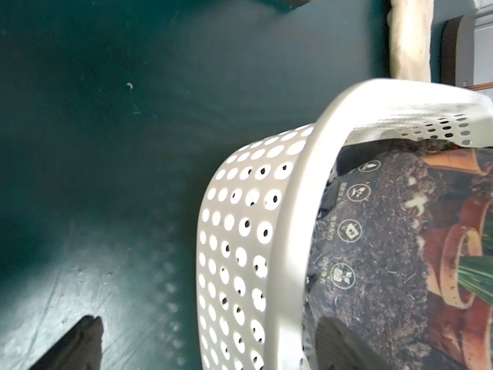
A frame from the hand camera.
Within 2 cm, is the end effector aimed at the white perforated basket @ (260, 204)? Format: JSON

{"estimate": false}

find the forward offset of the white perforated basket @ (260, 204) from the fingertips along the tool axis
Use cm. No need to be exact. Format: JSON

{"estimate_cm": 3}

